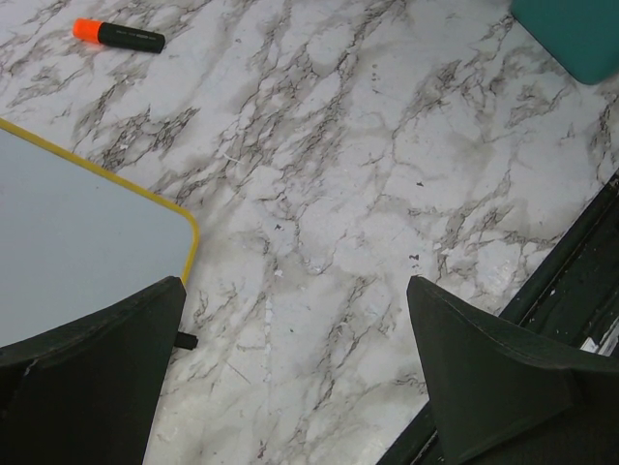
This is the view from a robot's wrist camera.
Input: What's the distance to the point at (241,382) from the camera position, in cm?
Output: 33.6 centimeters.
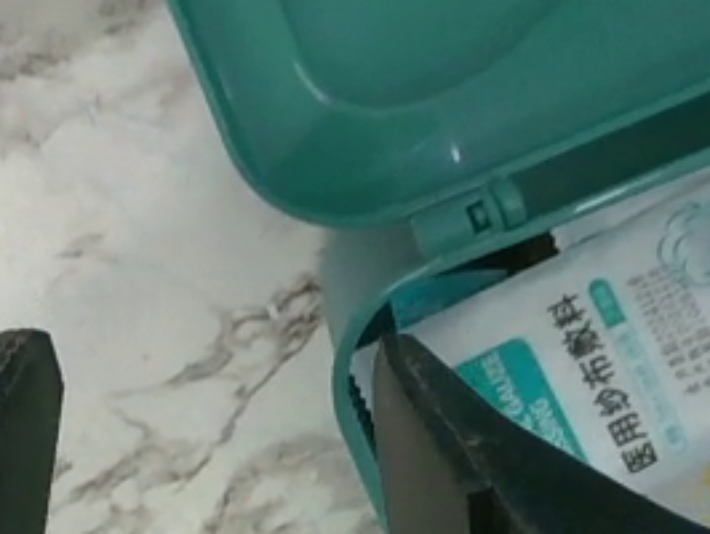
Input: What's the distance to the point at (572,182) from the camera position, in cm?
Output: 19.4 centimeters.
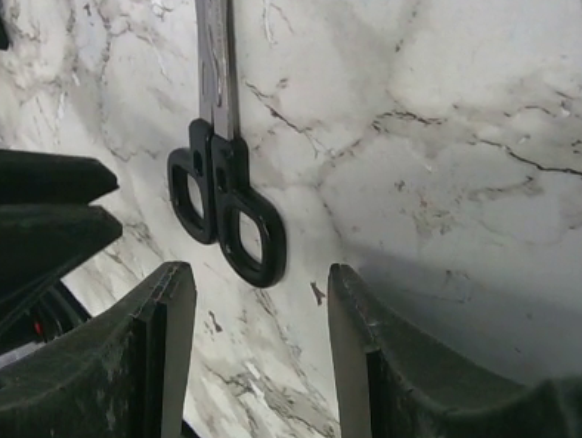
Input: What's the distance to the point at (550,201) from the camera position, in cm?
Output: 10.2 centimeters.
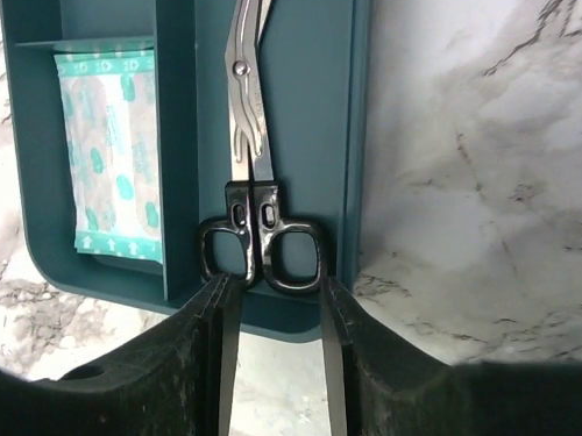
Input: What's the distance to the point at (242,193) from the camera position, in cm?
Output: 18.5 centimeters.
